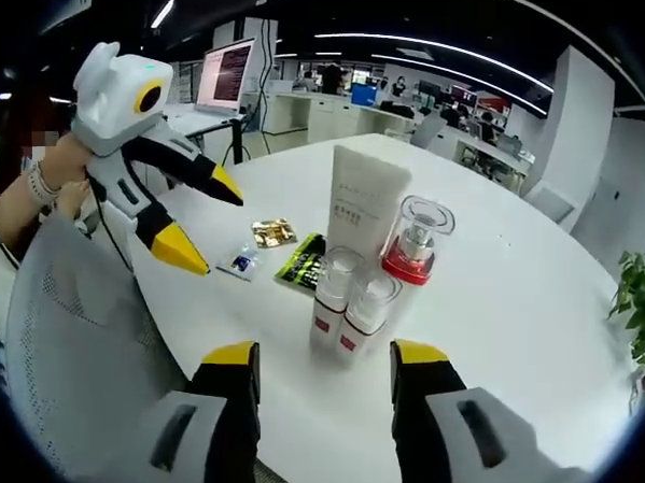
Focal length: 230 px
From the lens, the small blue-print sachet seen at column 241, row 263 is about 0.308 m away.
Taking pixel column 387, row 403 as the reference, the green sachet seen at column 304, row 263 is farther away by 0.140 m.
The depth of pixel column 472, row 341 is 0.233 m.
